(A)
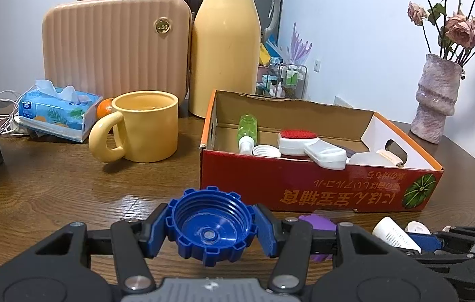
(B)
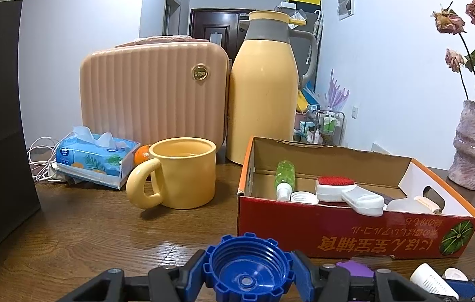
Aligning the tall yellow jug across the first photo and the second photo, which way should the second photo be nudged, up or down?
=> up
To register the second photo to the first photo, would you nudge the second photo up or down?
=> up
